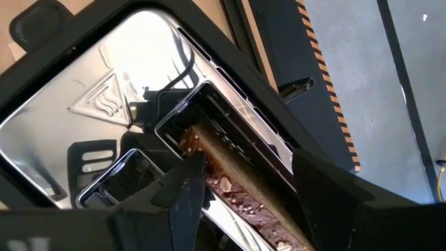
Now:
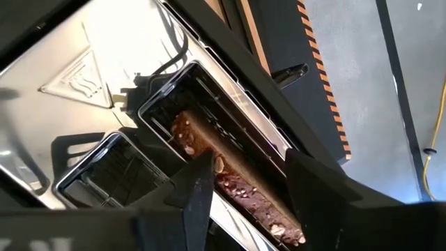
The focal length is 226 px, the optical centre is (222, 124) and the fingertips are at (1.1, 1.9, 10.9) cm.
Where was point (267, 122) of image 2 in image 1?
[273, 134]
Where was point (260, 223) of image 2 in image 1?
[266, 239]
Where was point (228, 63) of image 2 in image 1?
[238, 81]
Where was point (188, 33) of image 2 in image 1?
[200, 54]
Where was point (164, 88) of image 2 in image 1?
[178, 106]
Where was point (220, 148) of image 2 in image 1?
[228, 162]
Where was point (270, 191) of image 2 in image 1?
[278, 205]
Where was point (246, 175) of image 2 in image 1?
[253, 190]
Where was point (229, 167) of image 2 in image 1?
[236, 185]
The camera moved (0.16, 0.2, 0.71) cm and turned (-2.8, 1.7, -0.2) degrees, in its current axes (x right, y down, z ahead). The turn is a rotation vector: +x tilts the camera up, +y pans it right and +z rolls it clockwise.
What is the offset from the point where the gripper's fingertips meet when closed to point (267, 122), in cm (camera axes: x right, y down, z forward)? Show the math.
Match in image 1: (273, 134)
Lens distortion: small
With the camera's turn undone = (273, 134) rotated by (2.8, -1.7, 0.2) degrees = (266, 123)
Parallax in x = 266 − 267 = -1 px, too small to triangulate
Depth ≈ 10.6 cm
Right of the camera = (x − centre x) × depth ÷ focal length = (267 − 222) × 10.6 ÷ 226 = 2.1 cm
Down from the camera = (y − centre y) × depth ÷ focal length = (122 − 124) × 10.6 ÷ 226 = -0.1 cm
Offset = (right, down, depth) − fingertips = (2.1, -0.1, 10.6) − (1.1, 1.9, 10.9) = (1.0, -2.0, -0.3) cm
Between the fingers? no
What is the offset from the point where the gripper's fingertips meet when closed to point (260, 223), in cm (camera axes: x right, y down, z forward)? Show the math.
Match in image 1: (266, 239)
Lens distortion: small
With the camera's turn undone = (266, 239) rotated by (2.8, -1.7, 0.2) degrees = (258, 225)
Parallax in x = 258 − 260 = -2 px, too small to triangulate
Depth ≈ 11.0 cm
Right of the camera = (x − centre x) × depth ÷ focal length = (260 − 222) × 11.0 ÷ 226 = 1.8 cm
Down from the camera = (y − centre y) × depth ÷ focal length = (223 − 124) × 11.0 ÷ 226 = 4.8 cm
Offset = (right, down, depth) − fingertips = (1.8, 4.8, 11.0) − (1.1, 1.9, 10.9) = (0.7, 2.9, 0.1) cm
Between the fingers? no
